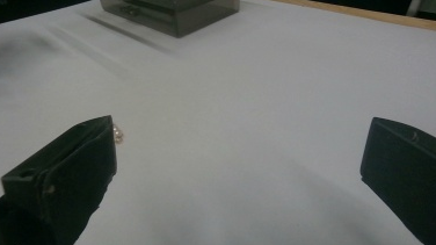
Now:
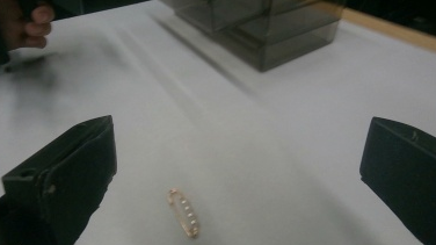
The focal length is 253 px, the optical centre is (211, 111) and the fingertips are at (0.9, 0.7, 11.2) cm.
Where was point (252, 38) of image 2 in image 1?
[163, 9]
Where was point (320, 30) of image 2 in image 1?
[225, 1]
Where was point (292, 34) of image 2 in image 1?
[198, 2]
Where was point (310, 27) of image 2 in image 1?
out of view
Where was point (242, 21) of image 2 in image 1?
out of view
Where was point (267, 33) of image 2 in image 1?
[173, 1]
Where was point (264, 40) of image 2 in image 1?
[173, 7]
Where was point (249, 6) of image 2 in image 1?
out of view
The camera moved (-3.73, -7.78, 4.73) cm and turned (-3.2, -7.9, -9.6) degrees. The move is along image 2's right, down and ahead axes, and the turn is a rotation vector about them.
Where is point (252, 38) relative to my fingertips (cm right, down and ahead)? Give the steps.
Match in image 1: (163, 9)
Lens distortion: small
With the camera's turn undone = (163, 9) rotated by (3.2, 7.9, 9.6) degrees = (217, -10)
Disparity in y = -10 - 38 = -48 px
Pixels from centre = -10 - 111 = -121 px
Depth = (focal length * move down - pixels from centre * move ahead) / disparity = (253 * (-7.78) - (-121) * 4.73) / (-48) = (-1968.34 - (-572.33)) / (-48) = -1396.01 / (-48) = 29.1 cm
Right of the camera = (x - centre x) * depth / focal length = (252 - 211) * 29.1 / 253 = 4.7 cm
Down from the camera = (y - centre y) * depth / focal length = (38 - 111) * 29.1 / 253 = -8.4 cm
From the fingertips = (right, down, depth) - fingertips = (4.7, -8.4, 29.1) - (0.9, 0.7, 11.2) = (3.8, -9.1, 17.9) cm
Would the fingertips close on that exact spot? no
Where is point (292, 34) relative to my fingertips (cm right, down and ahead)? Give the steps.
Match in image 1: (198, 2)
Lens distortion: small
With the camera's turn undone = (198, 2) rotated by (3.2, 7.9, 9.6) degrees = (253, -14)
Disparity in y = -14 - 34 = -48 px
Pixels from centre = -14 - 111 = -125 px
Depth = (focal length * move down - pixels from centre * move ahead) / disparity = (253 * (-7.78) - (-125) * 4.73) / (-48) = (-1968.34 - (-591.25)) / (-48) = -1377.09 / (-48) = 28.7 cm
Right of the camera = (x - centre x) * depth / focal length = (292 - 211) * 28.7 / 253 = 9.2 cm
Down from the camera = (y - centre y) * depth / focal length = (34 - 111) * 28.7 / 253 = -8.7 cm
From the fingertips = (right, down, depth) - fingertips = (9.2, -8.7, 28.7) - (0.9, 0.7, 11.2) = (8.3, -9.4, 17.5) cm
Would the fingertips close on that exact spot? no
